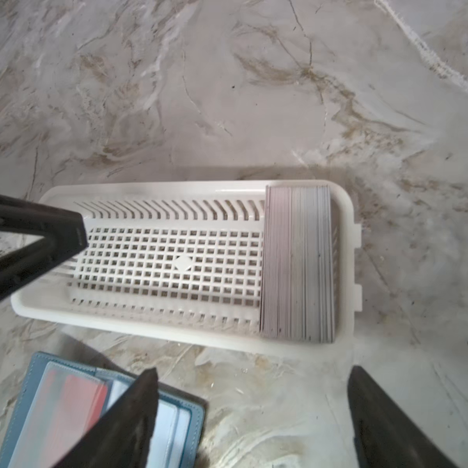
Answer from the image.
**Question:** If someone accidentally deleted half the image and the part of the white perforated basket at pixel (163,278) vanished, which half went, left or right?
**Answer:** left

**Question:** If I poke the white perforated basket at pixel (163,278) on its right side, will it slide toward the centre of the photo?
**Answer:** no

**Question:** If one sentence says the blue-grey card holder at pixel (41,358) is not left of centre and another says the blue-grey card holder at pixel (41,358) is not right of centre, which sentence is correct, the first or the second?
**Answer:** the second

